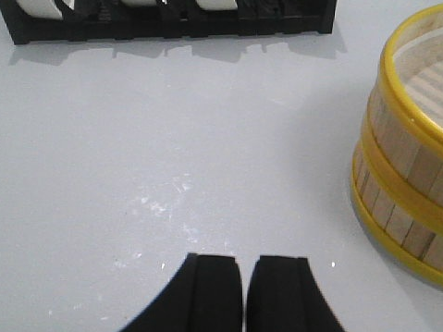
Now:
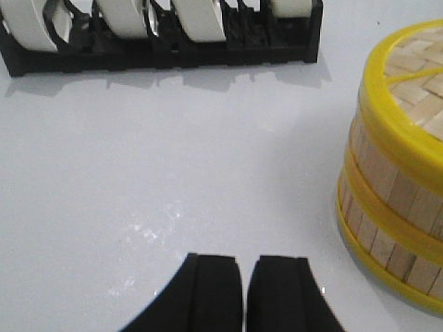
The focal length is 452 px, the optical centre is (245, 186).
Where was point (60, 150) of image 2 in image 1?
[65, 120]
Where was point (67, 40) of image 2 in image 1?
[72, 7]
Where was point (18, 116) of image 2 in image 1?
[23, 84]
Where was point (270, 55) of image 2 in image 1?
[283, 25]
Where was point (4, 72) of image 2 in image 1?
[8, 40]
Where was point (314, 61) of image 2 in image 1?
[329, 31]
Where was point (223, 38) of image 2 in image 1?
[234, 6]
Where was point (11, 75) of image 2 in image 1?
[15, 43]
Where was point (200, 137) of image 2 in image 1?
[209, 109]
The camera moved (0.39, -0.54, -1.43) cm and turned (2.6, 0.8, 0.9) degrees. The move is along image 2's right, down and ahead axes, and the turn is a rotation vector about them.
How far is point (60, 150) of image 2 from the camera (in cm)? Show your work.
Same point in image 1: (65, 120)
Lens distortion: small
Without the rotation = (65, 120) rotated by (-2.6, -0.8, -0.9) degrees = (58, 143)
Parallax in y = 143 - 150 = -7 px, too small to triangulate
Depth ≈ 49.3 cm
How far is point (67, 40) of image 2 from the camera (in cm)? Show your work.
Same point in image 1: (72, 7)
Lens distortion: small
Without the rotation = (72, 7) rotated by (-2.6, -0.8, -0.9) degrees = (65, 32)
Parallax in y = 32 - 40 = -8 px, too small to triangulate
Depth ≈ 59.4 cm
